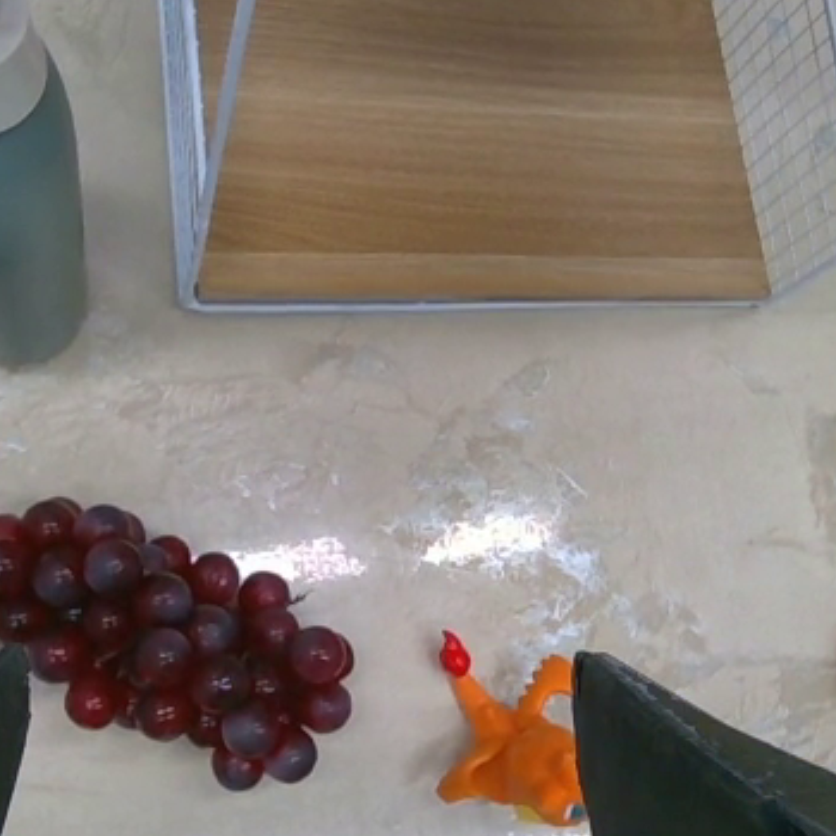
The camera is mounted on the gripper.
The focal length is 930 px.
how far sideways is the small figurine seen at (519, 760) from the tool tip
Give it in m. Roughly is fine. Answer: 0.08 m to the right.
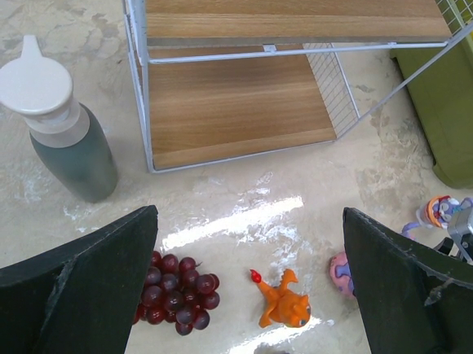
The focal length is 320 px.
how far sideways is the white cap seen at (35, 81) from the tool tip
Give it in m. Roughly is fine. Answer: 0.16 m to the left.
